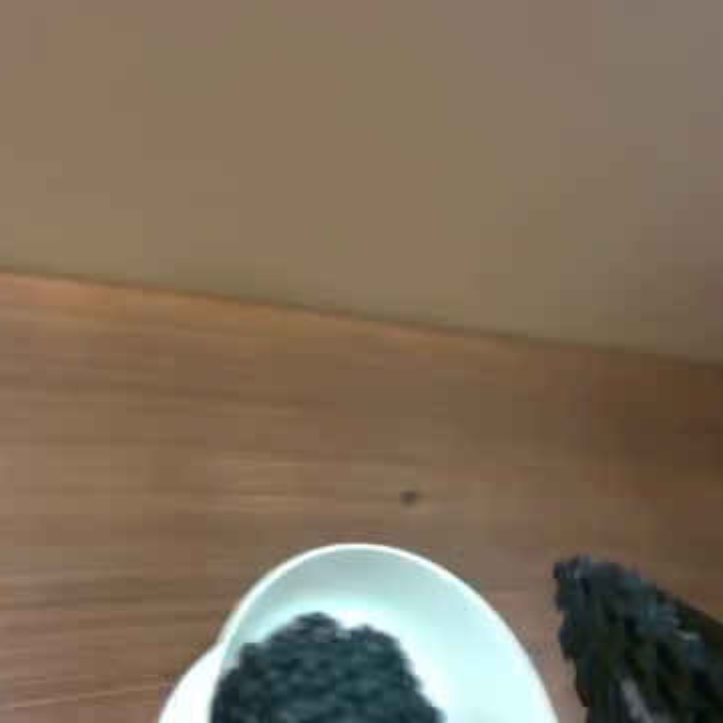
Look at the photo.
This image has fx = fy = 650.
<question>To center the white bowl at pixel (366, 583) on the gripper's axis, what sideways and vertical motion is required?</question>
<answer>right 1.8 in, down 6.5 in</answer>
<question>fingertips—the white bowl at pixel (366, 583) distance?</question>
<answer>~9.4 in</answer>
